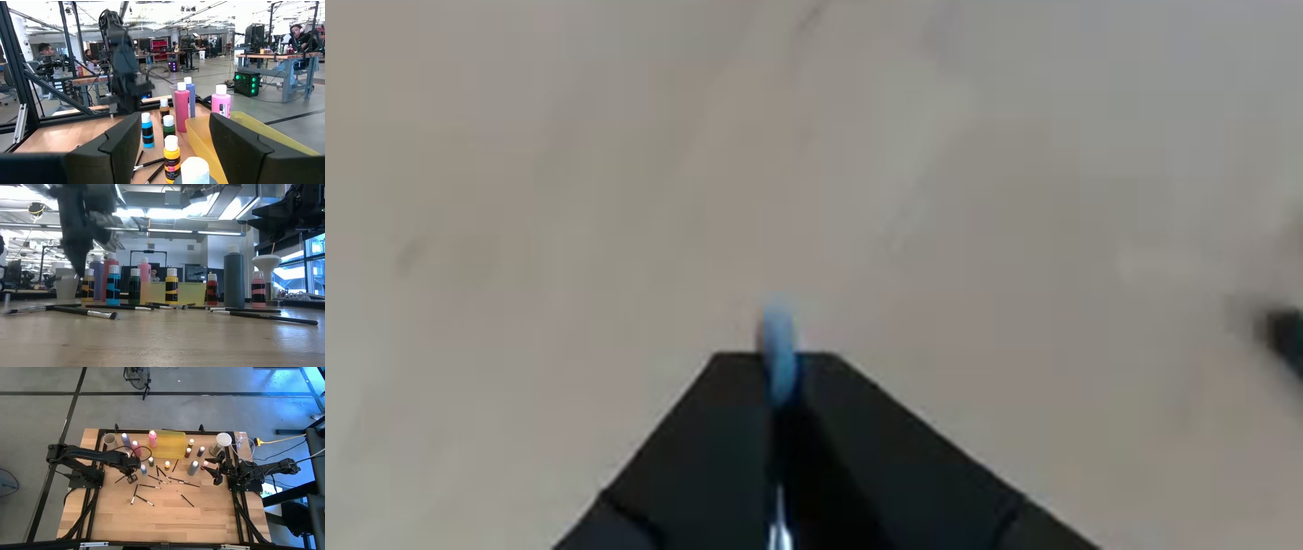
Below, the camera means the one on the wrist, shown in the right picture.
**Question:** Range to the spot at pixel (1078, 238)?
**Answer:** ~0.173 m

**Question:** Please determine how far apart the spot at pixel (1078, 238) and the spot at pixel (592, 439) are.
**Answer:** ~0.076 m

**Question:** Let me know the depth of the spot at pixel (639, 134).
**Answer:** ~0.164 m

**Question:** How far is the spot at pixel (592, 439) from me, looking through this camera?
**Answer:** ~0.172 m

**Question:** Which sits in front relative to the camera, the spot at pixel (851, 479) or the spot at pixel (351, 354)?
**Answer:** the spot at pixel (851, 479)

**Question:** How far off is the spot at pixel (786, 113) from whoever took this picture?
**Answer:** ~0.166 m

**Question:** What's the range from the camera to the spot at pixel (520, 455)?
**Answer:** ~0.171 m

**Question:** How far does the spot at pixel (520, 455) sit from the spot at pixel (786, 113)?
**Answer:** ~0.064 m

